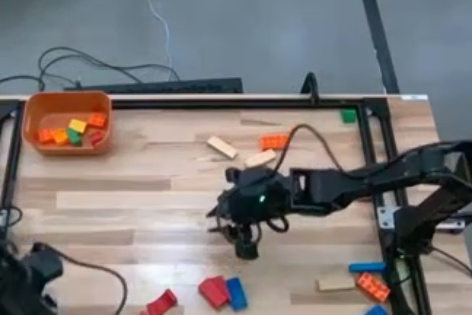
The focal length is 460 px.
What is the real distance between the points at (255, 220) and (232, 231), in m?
0.051
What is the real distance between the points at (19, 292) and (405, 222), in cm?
70.3
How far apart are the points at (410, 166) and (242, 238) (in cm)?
31.6
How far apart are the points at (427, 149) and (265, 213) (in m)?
0.293
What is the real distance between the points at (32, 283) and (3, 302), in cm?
10.3
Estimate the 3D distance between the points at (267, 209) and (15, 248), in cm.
45.3
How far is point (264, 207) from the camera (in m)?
0.856
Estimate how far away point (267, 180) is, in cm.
78.0
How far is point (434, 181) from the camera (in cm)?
68.8
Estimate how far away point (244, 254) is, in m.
0.856
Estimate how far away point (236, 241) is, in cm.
87.0
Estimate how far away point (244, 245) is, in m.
0.862
